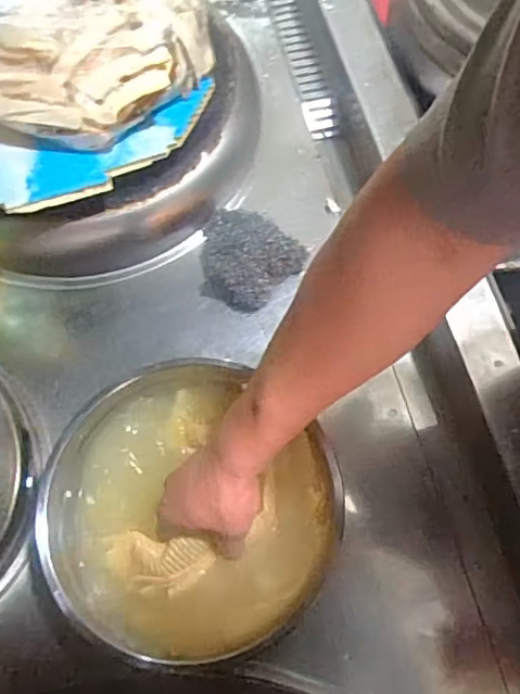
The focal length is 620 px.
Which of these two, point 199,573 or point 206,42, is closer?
point 199,573

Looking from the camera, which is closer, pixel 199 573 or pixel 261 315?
pixel 199 573

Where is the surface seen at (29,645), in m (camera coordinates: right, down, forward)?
(-0.236, 0.306, 0.645)

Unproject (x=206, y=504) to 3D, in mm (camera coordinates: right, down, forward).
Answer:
(-43, 126, 502)

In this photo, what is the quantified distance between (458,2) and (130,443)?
610mm

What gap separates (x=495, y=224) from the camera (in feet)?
1.03

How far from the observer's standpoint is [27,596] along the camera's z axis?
666mm

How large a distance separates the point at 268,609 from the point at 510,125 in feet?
1.44

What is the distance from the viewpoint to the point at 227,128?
76.6 centimetres

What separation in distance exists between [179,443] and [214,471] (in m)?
0.14

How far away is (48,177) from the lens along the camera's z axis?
2.206 feet

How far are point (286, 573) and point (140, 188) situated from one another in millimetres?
455

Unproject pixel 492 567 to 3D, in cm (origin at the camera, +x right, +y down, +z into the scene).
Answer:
(27.8, 26.4, 74.0)

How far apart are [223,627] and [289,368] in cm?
25.1

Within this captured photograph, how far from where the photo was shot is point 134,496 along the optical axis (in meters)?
0.62

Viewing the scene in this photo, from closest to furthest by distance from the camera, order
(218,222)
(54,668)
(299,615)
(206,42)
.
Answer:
(299,615), (54,668), (206,42), (218,222)

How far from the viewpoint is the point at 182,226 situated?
2.502 feet

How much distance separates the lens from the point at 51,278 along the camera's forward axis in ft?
2.51

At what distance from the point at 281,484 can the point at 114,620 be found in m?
0.19

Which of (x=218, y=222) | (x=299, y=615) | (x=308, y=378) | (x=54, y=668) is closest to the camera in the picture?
(x=308, y=378)

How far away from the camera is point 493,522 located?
0.76 m

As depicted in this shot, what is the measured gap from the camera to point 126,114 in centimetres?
65.0

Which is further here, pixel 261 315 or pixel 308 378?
pixel 261 315
